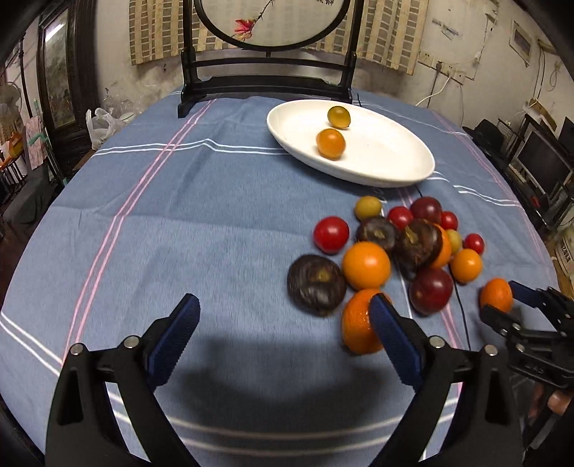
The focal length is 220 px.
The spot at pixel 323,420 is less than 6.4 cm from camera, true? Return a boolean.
false
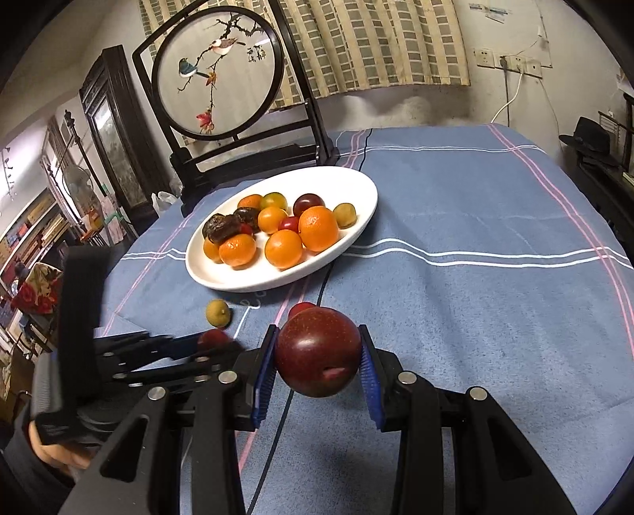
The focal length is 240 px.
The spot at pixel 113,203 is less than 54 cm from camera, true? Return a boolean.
false
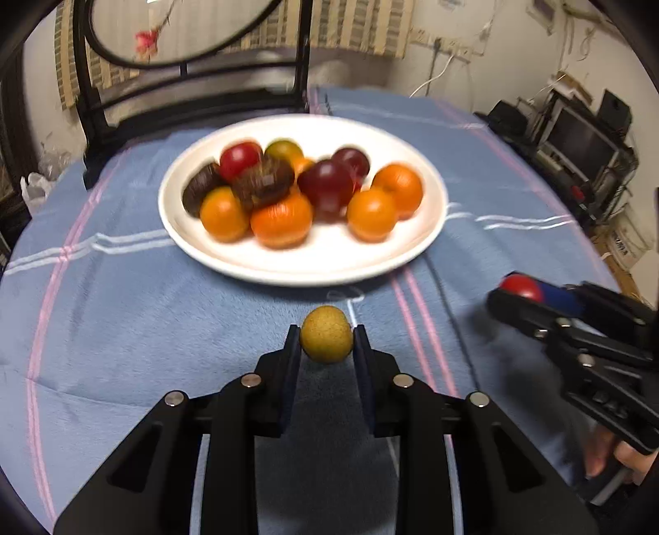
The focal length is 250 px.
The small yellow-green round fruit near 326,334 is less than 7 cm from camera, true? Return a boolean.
false
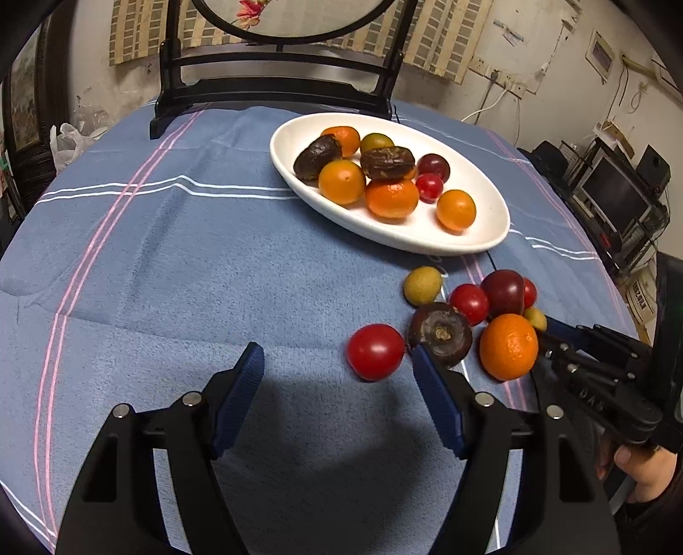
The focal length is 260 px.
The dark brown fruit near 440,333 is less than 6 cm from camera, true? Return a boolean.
false
